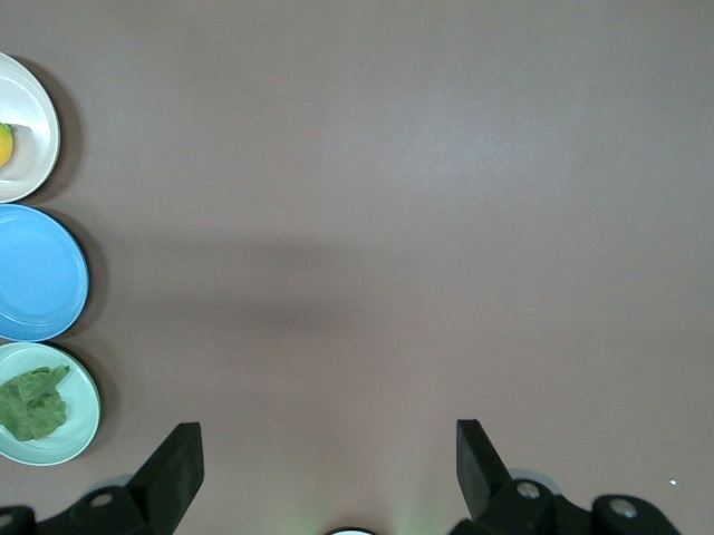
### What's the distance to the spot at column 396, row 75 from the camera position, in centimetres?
Roughly 56.1 cm.

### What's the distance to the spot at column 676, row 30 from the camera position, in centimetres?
Roughly 54.0 cm.

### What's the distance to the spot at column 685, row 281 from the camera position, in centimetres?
Roughly 59.8 cm.

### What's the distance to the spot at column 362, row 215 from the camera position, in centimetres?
Roughly 59.6 cm.

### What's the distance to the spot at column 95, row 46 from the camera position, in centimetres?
Roughly 56.6 cm.

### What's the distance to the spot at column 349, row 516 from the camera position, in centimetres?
Roughly 68.5 cm.

